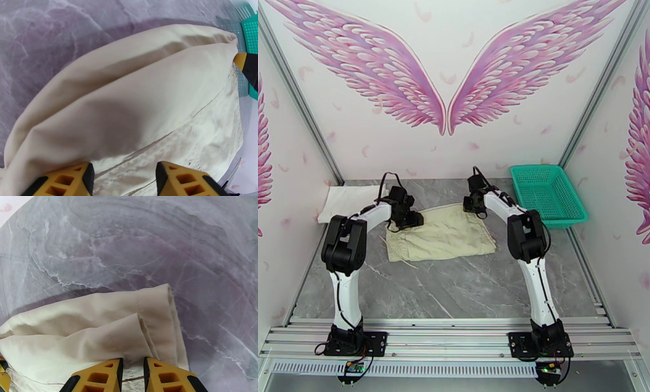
Say the move that gets the fingers lined up with the cloth at pixel x=135, y=106. [cm] Reply in plain English. In the wrist camera view, aligning the jaws with the cloth at pixel x=135, y=106 takes a move of 0.4 centimeters right and 4.3 centimeters up.
What's the approach-axis offset to the cloth at pixel x=135, y=106 from the fingertips in cm? Reply in plain English. Along where the gripper points, the separation between its tips and the cloth at pixel x=135, y=106 is 1.5 centimeters.
